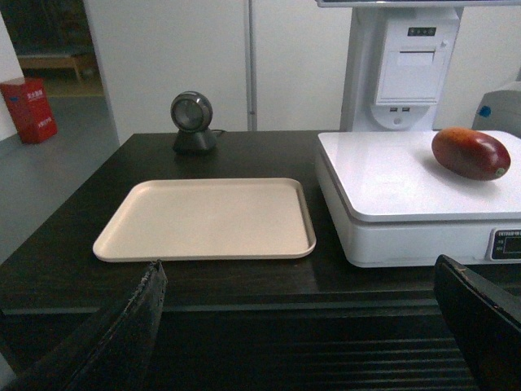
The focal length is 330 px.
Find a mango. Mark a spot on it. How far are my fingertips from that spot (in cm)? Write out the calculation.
Where the fingertips would meet: pixel (297, 277), depth ≈ 10.0 cm
Mango: pixel (471, 154), depth ≈ 40.4 cm
Ahead = object depth - fingertip depth = 40.4 - 10.0 = 30.4 cm
Right of the fingertips ≈ 24.1 cm
Down from the fingertips ≈ -8.3 cm
Straight-line distance = sqrt(ahead^2 + right^2 + down^2) = sqrt(30.4^2 + 24.1^2 + (-8.3)^2) = 39.7 cm
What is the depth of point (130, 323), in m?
0.079
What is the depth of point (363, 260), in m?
0.384
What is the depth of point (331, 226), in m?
0.491
